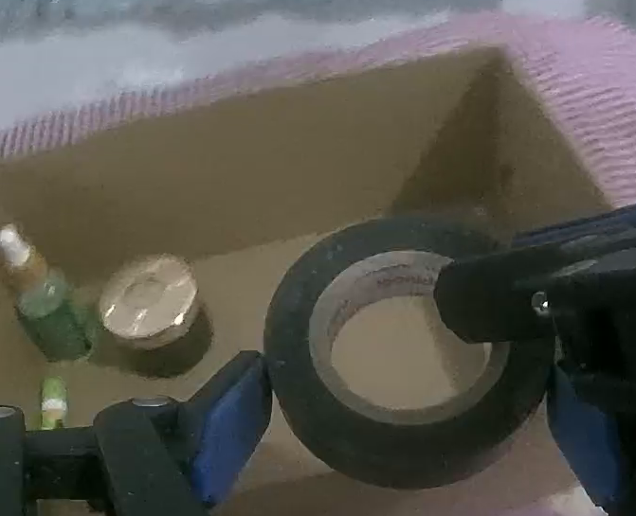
Input: Along the viewing direction, how far away is the spot at pixel 144,63?
a: 516 millimeters b: 1030 millimeters
Output: b: 1030 millimeters
Input: Say whether the spot at pixel 354,1 sits closer to the lens than the spot at pixel 373,148 does.
a: No b: Yes
Output: a: No
Input: Say whether the spot at pixel 523,510 is located less than 140 millimeters from the camera that shot this.
a: Yes b: No
Output: b: No
Input: How far is the spot at pixel 134,154 from where the picture was taken?
a: 1748 millimeters b: 3798 millimeters c: 370 millimeters d: 804 millimeters
Output: c: 370 millimeters
